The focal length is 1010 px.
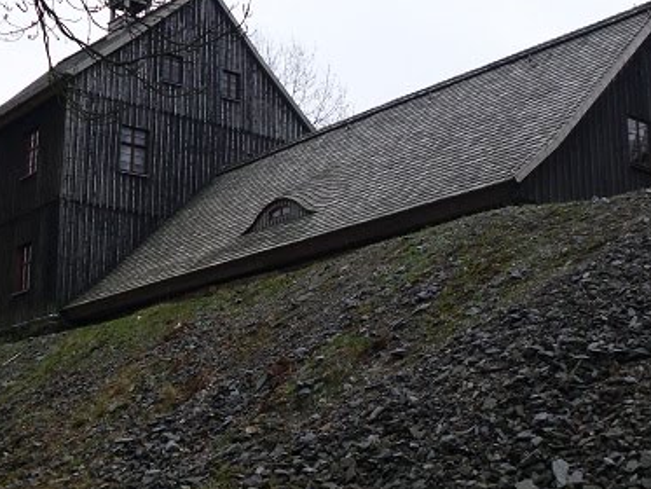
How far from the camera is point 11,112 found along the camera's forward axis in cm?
2868

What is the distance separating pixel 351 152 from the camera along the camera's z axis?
23.7 meters

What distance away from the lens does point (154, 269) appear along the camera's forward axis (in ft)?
80.4

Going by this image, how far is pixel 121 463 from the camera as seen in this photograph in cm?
1266

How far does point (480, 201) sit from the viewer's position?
17591 mm

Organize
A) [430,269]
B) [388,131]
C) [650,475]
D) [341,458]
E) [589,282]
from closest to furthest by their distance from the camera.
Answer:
[650,475]
[341,458]
[589,282]
[430,269]
[388,131]

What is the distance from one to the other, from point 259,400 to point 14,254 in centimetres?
1716

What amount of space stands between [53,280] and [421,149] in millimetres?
10907

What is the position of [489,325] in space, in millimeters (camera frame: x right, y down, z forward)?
(1993, 987, 12248)

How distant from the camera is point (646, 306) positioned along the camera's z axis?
11267 millimetres

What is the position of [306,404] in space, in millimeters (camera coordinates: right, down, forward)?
(-236, 1963, 12388)

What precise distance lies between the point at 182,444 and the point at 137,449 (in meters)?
0.78

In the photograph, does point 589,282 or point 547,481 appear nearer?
point 547,481

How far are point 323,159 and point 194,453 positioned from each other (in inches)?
523

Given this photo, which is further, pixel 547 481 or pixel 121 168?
pixel 121 168

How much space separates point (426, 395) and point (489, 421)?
46.1 inches

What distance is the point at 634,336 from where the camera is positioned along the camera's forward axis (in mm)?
10723

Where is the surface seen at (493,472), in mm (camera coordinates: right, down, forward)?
(1541, 2095, 9234)

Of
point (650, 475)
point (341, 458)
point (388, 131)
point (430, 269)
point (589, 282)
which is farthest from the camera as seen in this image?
point (388, 131)

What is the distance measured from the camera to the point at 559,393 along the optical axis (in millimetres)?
10156

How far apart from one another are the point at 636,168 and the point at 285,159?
9620 millimetres

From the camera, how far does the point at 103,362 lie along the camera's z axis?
709 inches

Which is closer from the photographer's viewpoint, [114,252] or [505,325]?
[505,325]
